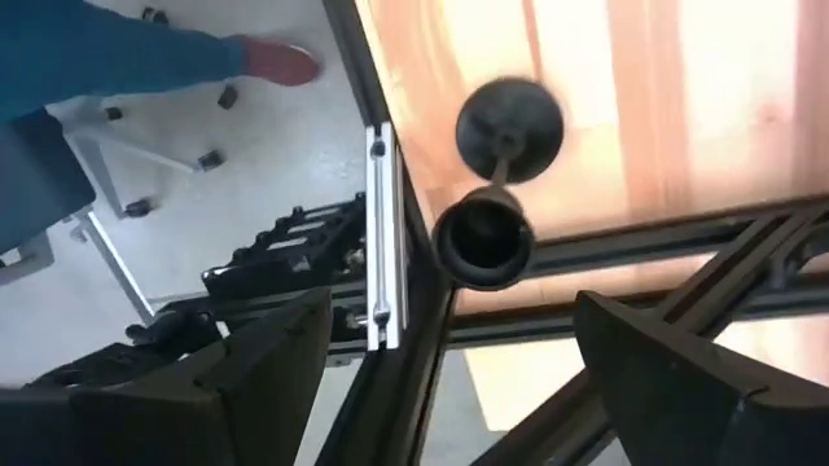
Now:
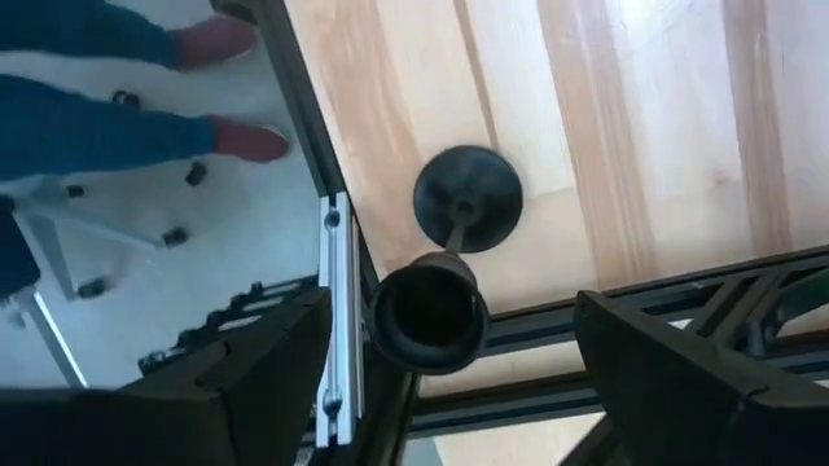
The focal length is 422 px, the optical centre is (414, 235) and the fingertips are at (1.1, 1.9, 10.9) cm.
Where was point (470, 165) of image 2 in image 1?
[515, 98]
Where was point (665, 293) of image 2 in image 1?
[695, 228]
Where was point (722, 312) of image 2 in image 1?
[748, 247]
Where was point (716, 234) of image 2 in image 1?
[757, 170]
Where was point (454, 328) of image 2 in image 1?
[503, 253]
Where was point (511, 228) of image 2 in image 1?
[550, 160]
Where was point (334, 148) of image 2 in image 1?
[379, 77]
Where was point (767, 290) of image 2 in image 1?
[797, 229]
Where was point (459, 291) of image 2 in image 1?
[509, 221]
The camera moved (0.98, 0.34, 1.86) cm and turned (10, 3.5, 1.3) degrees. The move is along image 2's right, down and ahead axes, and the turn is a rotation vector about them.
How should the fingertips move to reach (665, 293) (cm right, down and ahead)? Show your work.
Same point in image 1: (695, 228)
Lens distortion: small
Without the rotation = (695, 228) rotated by (-10, -3.5, -1.3) degrees = (663, 295)
Disparity in x = 663 - 665 = -2 px, too small to triangulate
Depth by eye ~ 25.0 cm
Right of the camera = (x - centre x) * depth / focal length = (665 - 414) * 25.0 / 422 = 14.9 cm
Down from the camera = (y - centre y) * depth / focal length = (293 - 235) * 25.0 / 422 = 3.4 cm
Offset = (right, down, depth) - fingertips = (14.9, 3.4, 25.0) - (1.1, 1.9, 10.9) = (13.8, 1.5, 14.1) cm
Would closing now pinch that exact spot? no
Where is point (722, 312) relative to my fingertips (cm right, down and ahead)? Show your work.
Same point in image 1: (748, 247)
Lens distortion: small
Without the rotation = (748, 247) rotated by (-10, -3.5, -1.3) degrees = (715, 312)
Disparity in x = 715 - 722 = -7 px, too small to triangulate
Depth by eye ~ 21.3 cm
Right of the camera ~ 15.7 cm
Down from the camera ~ 4.0 cm
Offset = (right, down, depth) - fingertips = (15.7, 4.0, 21.3) - (1.1, 1.9, 10.9) = (14.6, 2.1, 10.4) cm
Would closing now pinch that exact spot? no
